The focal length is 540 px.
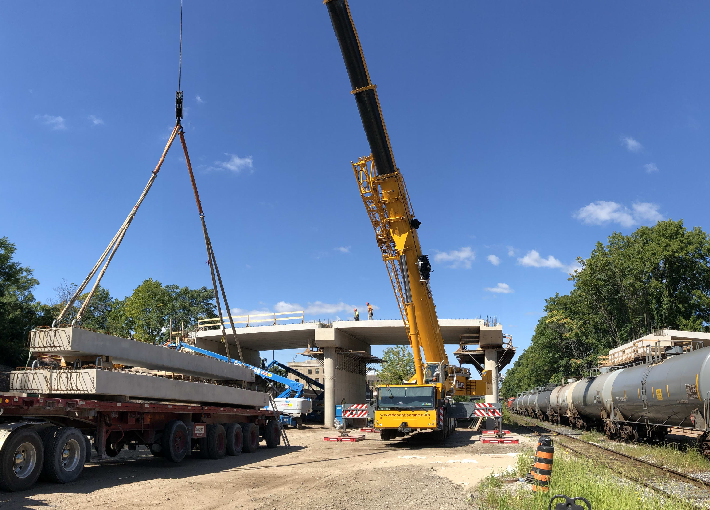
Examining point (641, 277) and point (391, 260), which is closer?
point (391, 260)

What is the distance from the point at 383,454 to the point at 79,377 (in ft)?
31.3

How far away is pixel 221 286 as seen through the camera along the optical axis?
1351 cm

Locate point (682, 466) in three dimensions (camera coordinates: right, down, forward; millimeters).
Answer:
(7947, 5127, 13093)

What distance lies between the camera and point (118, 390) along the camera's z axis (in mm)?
11226

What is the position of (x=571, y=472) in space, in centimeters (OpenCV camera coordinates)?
(425, 425, 1066)

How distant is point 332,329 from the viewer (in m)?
34.7

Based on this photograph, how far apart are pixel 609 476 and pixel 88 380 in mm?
10301

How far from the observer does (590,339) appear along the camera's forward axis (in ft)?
166

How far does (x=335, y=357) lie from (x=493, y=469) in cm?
2317

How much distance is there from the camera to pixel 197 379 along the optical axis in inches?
620

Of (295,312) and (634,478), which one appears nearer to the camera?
(634,478)

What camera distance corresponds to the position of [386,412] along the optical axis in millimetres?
19450

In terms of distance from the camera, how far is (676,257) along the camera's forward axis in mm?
40508

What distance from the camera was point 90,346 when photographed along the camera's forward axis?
11.0 meters

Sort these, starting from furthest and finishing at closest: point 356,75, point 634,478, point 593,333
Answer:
point 593,333 > point 356,75 > point 634,478

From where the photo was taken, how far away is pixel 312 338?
1500 inches

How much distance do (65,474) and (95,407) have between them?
1.20 m

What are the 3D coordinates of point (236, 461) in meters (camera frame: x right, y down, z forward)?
(-3.20, 5.59, 14.97)

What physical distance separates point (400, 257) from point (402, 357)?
33113 millimetres

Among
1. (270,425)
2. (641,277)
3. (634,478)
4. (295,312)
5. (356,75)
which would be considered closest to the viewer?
(634,478)

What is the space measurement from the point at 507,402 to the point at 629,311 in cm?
2411
